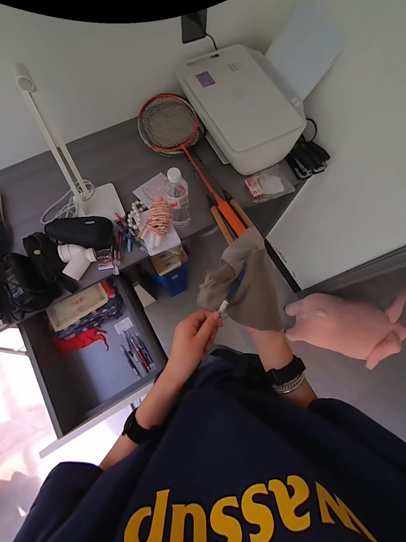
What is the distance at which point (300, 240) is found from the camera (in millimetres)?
1215

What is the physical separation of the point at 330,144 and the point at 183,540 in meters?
1.028

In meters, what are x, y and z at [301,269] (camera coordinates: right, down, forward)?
(0.575, -0.007, 1.319)

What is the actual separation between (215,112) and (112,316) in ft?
2.555

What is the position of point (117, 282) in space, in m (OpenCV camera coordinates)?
(-0.280, 0.036, 0.740)

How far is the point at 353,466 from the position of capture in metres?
0.223

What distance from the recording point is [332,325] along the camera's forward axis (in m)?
1.160

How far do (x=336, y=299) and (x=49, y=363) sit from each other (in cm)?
125.0

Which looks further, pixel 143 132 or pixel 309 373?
pixel 309 373

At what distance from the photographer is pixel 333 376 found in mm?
1395

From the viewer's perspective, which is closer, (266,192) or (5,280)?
(5,280)

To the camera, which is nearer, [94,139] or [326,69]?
[326,69]

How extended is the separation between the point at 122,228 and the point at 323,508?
722 mm

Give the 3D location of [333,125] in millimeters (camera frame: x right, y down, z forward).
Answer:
(441, -490, 764)

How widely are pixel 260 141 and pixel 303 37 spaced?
35.9cm

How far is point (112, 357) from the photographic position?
32.58 inches

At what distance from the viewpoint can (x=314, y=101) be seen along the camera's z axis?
0.759m

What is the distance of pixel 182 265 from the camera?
1.208m

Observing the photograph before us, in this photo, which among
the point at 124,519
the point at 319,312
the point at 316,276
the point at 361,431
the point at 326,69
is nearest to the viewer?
the point at 124,519

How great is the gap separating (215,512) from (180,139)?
3.004ft

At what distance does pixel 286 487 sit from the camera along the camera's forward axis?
0.198 m

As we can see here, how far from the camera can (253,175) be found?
0.799 meters

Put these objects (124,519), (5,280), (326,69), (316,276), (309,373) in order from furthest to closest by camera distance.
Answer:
(309,373), (316,276), (326,69), (5,280), (124,519)
